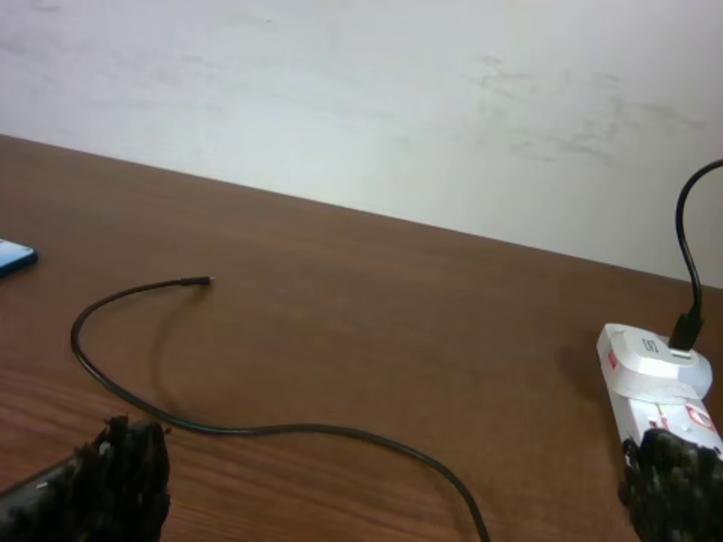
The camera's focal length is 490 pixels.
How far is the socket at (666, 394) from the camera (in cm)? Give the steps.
True size ≈ 6.8 cm
Endpoints: (611, 407), (709, 385)
Size in the image = √((709 − 611)² + (407 − 385)²) = 100 px
Depth = focal length × true size ÷ size in the image = 490 × 6.8 ÷ 100 = 33.3 cm
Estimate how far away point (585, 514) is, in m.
0.291
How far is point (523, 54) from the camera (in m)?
0.528
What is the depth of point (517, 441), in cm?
33.3
